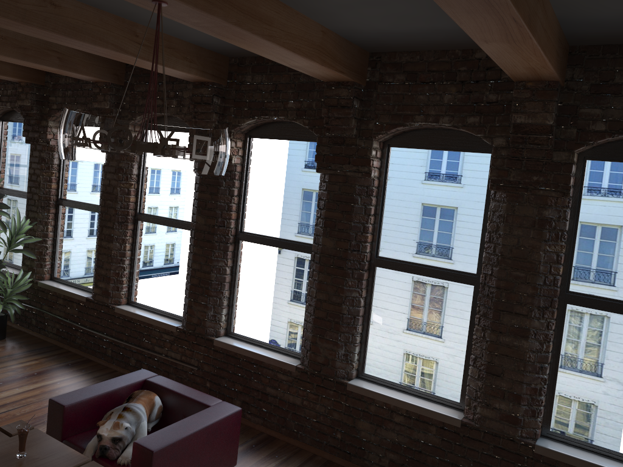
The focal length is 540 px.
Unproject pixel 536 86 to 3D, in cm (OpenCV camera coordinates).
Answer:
(146, -80, 351)

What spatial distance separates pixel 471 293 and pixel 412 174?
105 centimetres

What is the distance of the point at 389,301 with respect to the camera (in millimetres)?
4463

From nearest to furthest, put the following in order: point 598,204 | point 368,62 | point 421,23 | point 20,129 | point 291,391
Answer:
point 421,23 → point 598,204 → point 368,62 → point 291,391 → point 20,129

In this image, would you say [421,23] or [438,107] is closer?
[421,23]

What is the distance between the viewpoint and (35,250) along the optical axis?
6799 millimetres

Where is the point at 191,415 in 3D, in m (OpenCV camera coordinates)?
(-0.84, 1.46, 3.79)

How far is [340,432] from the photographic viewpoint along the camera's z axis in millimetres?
4499

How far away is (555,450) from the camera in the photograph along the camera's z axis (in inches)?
143

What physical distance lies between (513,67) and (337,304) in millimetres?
2325

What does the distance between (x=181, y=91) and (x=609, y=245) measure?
13.2ft

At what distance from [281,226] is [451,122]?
1879 millimetres

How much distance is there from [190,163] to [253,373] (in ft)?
10.2

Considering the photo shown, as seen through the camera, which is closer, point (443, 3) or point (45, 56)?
point (443, 3)

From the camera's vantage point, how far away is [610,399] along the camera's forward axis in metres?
3.62

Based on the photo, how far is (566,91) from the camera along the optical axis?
358cm

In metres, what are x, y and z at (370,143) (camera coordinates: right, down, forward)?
(0.47, -0.52, 4.32)

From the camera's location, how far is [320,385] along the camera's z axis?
461 centimetres

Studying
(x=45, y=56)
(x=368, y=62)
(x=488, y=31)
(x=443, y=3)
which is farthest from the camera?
(x=45, y=56)

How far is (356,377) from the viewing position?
4.58m

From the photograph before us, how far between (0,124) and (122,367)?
4017 mm

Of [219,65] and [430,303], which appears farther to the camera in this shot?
[219,65]

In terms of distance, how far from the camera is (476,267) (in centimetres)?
411
